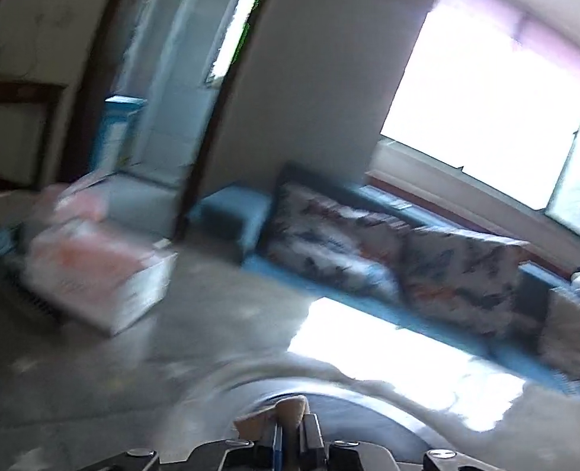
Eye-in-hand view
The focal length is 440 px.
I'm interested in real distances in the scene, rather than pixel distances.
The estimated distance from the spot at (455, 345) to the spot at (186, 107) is 3.42 metres.
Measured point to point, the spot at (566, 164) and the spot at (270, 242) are 2.34 metres apart.
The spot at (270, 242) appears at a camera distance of 1.82 metres.
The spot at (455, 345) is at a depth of 1.65 metres.
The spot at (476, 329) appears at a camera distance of 1.93 metres.
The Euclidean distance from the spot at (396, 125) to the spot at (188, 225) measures 1.89 metres.
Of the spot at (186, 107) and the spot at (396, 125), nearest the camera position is the spot at (396, 125).
